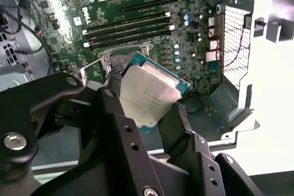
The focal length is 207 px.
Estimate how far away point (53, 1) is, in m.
0.34
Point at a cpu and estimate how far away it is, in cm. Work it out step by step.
Position in the image: (148, 94)
Opposite edges: (121, 78), (169, 108)
Size in the image = sqrt((169 - 121)**2 + (108 - 78)**2) = 57 px
True size ~ 4.2 cm
Distance from the camera = focal length * true size / size in the image = 207 * 4.2 / 57 = 15.3 cm
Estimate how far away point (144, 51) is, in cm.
37.1
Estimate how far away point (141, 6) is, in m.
0.33
